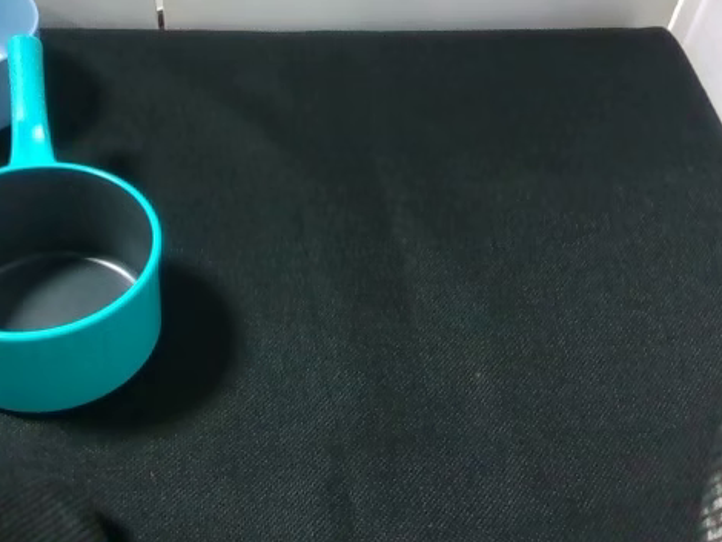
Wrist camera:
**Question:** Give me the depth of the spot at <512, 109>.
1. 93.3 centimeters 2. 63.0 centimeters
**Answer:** 2.

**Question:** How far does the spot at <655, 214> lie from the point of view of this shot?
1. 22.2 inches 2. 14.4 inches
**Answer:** 1.

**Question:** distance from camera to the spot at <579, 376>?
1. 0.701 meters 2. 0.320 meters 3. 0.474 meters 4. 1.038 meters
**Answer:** 3.

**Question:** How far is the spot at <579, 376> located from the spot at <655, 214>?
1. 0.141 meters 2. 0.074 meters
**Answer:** 1.

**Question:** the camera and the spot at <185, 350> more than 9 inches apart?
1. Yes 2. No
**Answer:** 1.

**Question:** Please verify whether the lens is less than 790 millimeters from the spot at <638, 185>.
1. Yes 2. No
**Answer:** 1.

